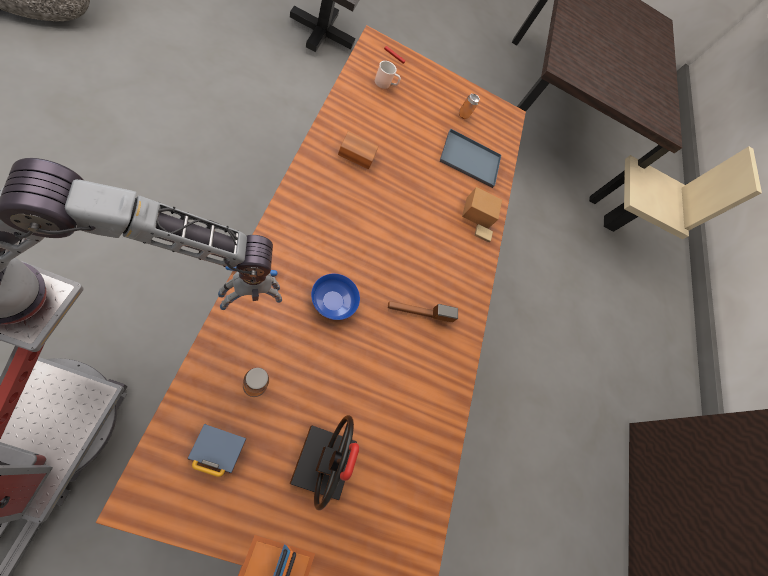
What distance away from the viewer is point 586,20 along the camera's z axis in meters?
3.05

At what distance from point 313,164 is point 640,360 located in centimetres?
269.8

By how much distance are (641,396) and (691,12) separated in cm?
421.3

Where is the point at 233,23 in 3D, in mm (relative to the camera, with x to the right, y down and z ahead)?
(-1069, -1880, 2941)

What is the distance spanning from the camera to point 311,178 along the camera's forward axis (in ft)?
5.65

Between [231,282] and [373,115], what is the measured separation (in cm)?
125.6

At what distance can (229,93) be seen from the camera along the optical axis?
2.70m

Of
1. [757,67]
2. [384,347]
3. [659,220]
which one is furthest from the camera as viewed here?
[757,67]

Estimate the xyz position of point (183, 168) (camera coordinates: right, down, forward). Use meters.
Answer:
(-1.163, -0.693, 2.401)

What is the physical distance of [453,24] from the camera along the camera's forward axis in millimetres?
3798

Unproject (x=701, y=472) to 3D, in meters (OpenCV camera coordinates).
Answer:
(1.693, 0.984, 2.206)

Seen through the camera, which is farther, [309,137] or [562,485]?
[562,485]

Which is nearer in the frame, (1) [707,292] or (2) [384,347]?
(2) [384,347]

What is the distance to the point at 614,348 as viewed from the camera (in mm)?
2956

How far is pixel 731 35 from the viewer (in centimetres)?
434.0

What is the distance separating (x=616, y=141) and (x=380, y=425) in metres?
3.84

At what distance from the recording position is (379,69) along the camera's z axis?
6.510 feet

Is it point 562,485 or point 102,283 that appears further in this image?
point 562,485

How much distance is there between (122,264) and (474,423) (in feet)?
6.82

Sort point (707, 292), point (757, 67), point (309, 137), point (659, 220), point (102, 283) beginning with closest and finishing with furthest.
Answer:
point (309, 137)
point (102, 283)
point (659, 220)
point (707, 292)
point (757, 67)

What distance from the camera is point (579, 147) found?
371.8cm

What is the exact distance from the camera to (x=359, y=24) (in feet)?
11.07

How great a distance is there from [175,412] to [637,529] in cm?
261.2
